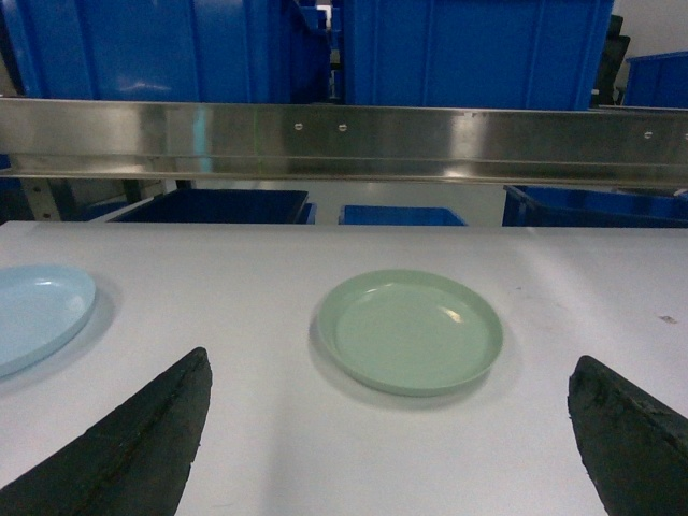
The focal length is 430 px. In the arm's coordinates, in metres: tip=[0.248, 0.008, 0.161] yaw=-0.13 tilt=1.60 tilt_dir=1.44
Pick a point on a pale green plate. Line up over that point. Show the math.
Pale green plate: at (409, 330)
Where the gripper would land: below the image
Error right in the image ~ 0.052 m
Error up in the image ~ 0.283 m
Image right, in the arm's axes = (cos(yaw), sin(yaw)) = (cos(-0.13), sin(-0.13)) = (0.992, -0.130)
Image up, in the arm's axes = (-sin(yaw), cos(yaw)) = (0.130, 0.992)
Move = error right * image right + error up * image up = 0.052 * (0.992, -0.130) + 0.283 * (0.130, 0.992) = (0.088, 0.274) m
New position = tip + move = (0.248, 0.008) + (0.088, 0.274) = (0.336, 0.282) m
Length of the move = sqrt(0.088**2 + 0.274**2) = 0.288 m
Lined up to begin with (within 0.02 m)? 0.288 >= 0.02, so no
